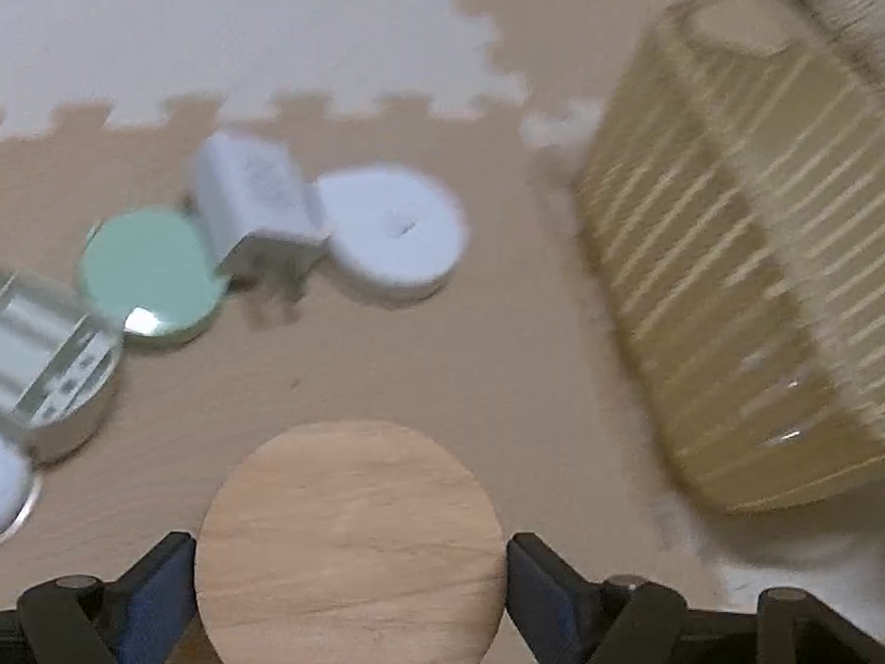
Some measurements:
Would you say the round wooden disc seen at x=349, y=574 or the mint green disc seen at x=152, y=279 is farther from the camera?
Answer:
mint green disc
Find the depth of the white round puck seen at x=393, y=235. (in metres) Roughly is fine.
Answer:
0.26
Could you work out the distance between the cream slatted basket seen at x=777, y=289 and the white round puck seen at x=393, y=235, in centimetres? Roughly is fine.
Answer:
13
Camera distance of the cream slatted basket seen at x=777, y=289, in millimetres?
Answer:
186
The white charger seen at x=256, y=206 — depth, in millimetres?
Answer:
229
